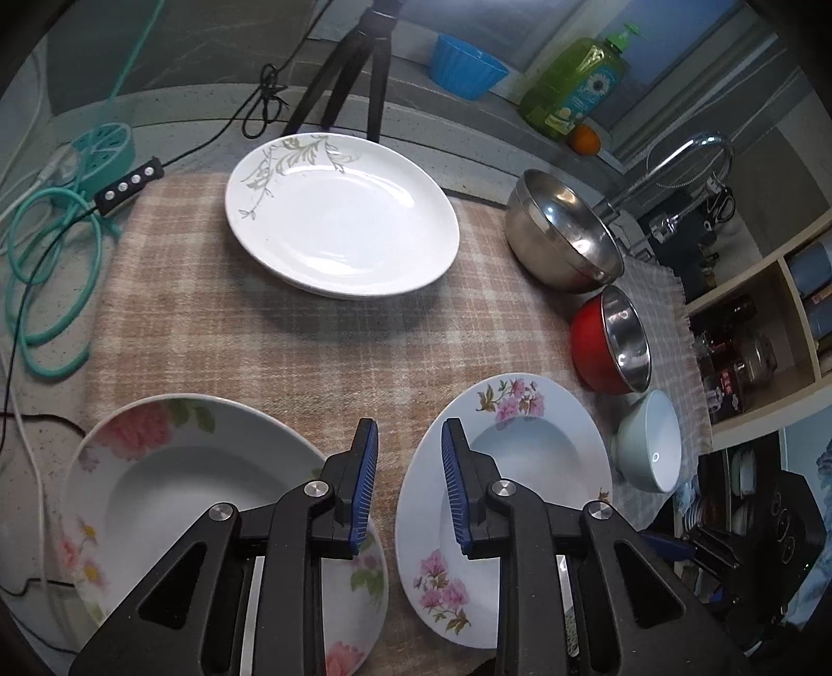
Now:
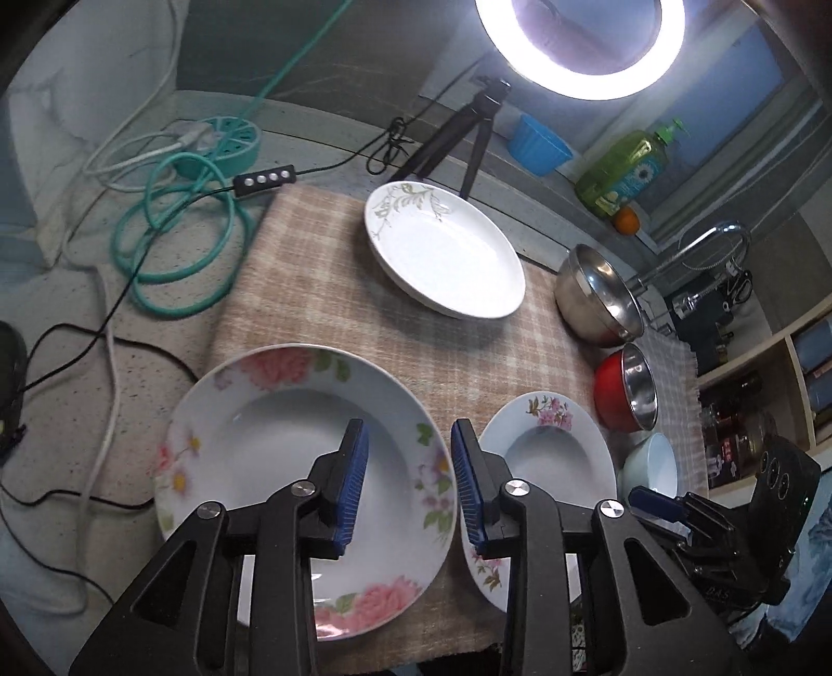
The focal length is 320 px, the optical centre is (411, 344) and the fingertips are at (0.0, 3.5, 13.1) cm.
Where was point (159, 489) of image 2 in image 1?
[77, 583]
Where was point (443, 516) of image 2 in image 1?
[371, 576]
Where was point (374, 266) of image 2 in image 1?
[246, 256]
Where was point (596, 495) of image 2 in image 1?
[584, 485]
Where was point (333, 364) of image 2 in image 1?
[192, 414]
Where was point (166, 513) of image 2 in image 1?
[91, 605]
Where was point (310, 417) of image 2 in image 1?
[191, 477]
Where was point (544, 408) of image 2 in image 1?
[502, 398]
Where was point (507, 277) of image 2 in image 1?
[436, 226]
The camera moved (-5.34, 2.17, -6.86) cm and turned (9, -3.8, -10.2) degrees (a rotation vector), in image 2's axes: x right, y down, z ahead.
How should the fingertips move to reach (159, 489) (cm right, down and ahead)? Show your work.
Same point in image 1: (77, 583)
Lens distortion: too large to triangulate
Depth ≈ 11.2 cm
Right of the camera ≈ -12.8 cm
Down from the camera ≈ 7.3 cm
From the fingertips = (right, down, depth) - fingertips = (-12.8, 7.3, 11.2) - (0.0, 3.5, 13.1) = (-12.8, 3.8, -1.9) cm
If I closed now, would that point be between the fingertips? no
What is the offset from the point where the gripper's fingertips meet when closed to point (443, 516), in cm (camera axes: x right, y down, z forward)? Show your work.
Same point in image 1: (371, 576)
Lens distortion: too large to triangulate
Depth ≈ 17.8 cm
Right of the camera ≈ 2.0 cm
Down from the camera ≈ 10.7 cm
From the fingertips = (right, down, depth) - fingertips = (2.0, 10.7, 17.8) - (0.0, 3.5, 13.1) = (2.0, 7.2, 4.7) cm
If I closed now, would that point be between the fingertips? no
